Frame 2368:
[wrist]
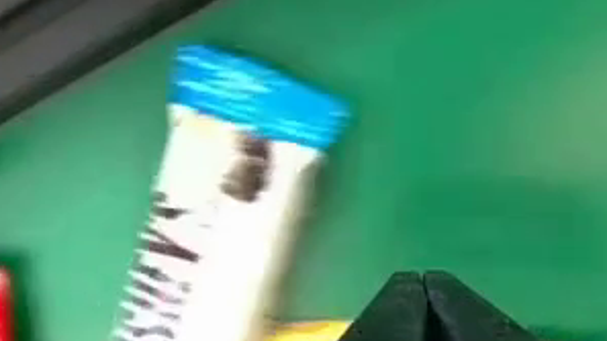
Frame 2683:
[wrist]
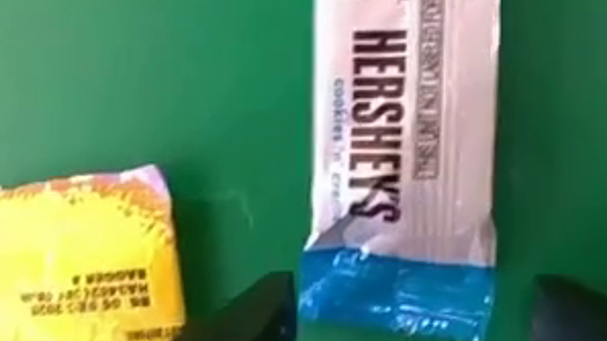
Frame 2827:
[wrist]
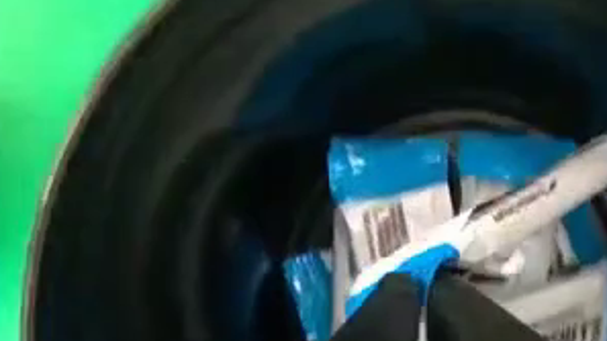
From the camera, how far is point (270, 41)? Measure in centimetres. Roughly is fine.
13 centimeters
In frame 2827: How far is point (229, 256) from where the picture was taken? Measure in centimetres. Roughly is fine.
17 centimeters
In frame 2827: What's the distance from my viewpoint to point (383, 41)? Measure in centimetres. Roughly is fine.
15 centimeters
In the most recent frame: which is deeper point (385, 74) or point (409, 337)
point (385, 74)
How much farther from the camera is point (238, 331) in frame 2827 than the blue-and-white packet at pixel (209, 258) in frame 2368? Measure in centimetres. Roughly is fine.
4 centimeters
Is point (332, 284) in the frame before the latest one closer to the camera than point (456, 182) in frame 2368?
yes
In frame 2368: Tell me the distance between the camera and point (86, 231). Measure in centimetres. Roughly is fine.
15 centimeters
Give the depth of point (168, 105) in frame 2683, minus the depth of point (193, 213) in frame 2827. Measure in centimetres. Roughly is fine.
-3 centimeters
